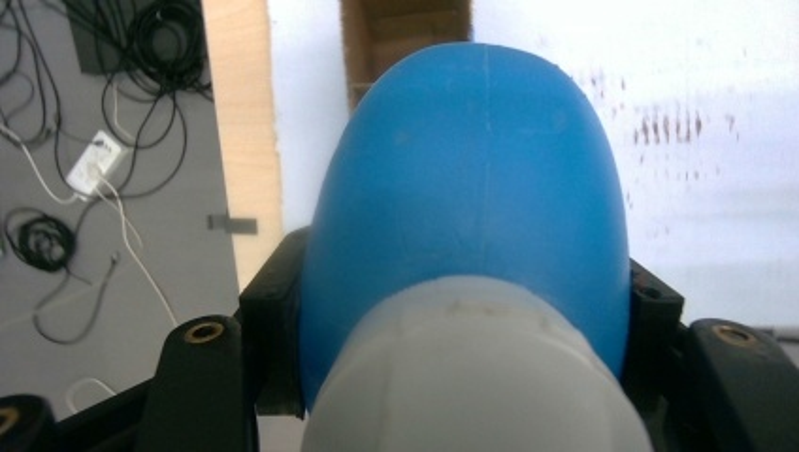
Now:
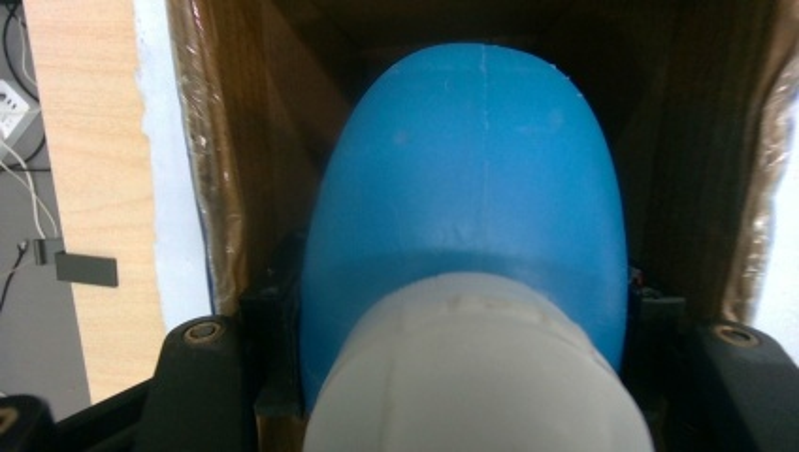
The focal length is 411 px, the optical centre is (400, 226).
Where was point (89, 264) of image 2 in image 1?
[241, 223]
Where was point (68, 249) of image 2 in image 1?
[231, 215]
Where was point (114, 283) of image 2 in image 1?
[255, 232]
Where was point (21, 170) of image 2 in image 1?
[114, 198]
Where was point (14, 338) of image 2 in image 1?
[107, 333]
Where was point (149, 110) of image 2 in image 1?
[280, 139]
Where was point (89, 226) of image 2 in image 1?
[243, 202]
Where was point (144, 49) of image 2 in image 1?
[277, 111]
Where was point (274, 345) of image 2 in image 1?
on the gripper
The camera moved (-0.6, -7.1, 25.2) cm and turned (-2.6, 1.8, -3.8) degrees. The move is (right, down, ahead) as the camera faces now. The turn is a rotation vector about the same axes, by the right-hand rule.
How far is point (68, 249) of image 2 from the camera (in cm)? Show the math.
In image 1: (231, 215)
Lens distortion: small
Corrected for the turn = (231, 215) rotated by (2.6, -1.8, 3.8) degrees = (217, 184)
Shift in x = 217 − 68 = 149 px
Pixels from centre = 217 − 400 = -183 px
Depth = (focal length × move right − pixels from centre × move ahead) ÷ shift = (411 × (-0.6) − (-183) × 25.2) ÷ 149 = (-246.6 − (-4611.6)) ÷ 149 = 4365 ÷ 149 = 29.3 cm
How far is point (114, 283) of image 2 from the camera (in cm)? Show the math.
In image 1: (255, 232)
Lens distortion: small
Corrected for the turn = (255, 232) rotated by (2.6, -1.8, 3.8) degrees = (241, 203)
Shift in x = 241 − 114 = 127 px
Pixels from centre = 241 − 400 = -159 px
Depth = (focal length × move right − pixels from centre × move ahead) ÷ shift = (411 × (-0.6) − (-159) × 25.2) ÷ 127 = (-246.6 − (-4006.8)) ÷ 127 = 3760.2 ÷ 127 = 29.6 cm
